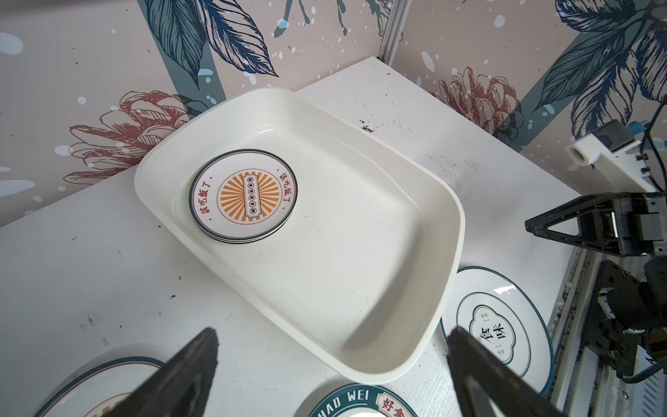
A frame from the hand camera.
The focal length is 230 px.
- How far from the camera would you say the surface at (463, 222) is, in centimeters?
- Close to 36.7 cm.
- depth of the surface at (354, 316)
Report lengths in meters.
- 0.358 m.
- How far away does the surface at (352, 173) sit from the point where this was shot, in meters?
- About 0.490 m.
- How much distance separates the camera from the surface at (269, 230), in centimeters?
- Close to 38.1 cm.
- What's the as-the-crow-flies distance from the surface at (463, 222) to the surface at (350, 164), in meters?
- Around 0.231 m, point to point.
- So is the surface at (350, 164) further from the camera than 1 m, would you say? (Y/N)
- N
